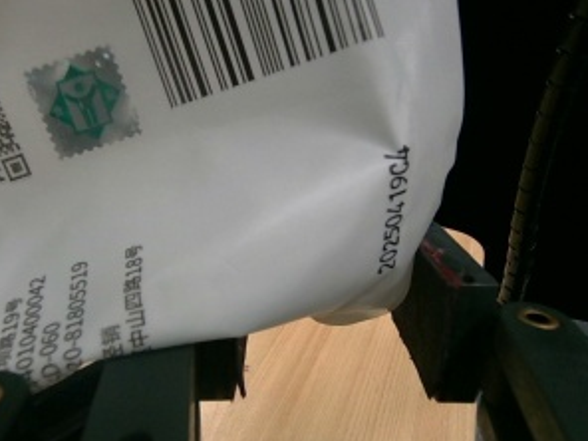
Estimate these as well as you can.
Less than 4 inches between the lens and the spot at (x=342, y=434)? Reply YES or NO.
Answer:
NO.
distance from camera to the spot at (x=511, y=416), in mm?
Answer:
69 millimeters from the camera.
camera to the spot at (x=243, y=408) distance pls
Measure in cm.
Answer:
Looks like 21.9 centimeters.
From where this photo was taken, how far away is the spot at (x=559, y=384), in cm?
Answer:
Maybe 5.8 centimeters.
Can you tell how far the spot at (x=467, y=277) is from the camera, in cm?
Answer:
Maybe 7.5 centimeters.
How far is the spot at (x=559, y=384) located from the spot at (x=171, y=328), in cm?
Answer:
~5.3 centimeters
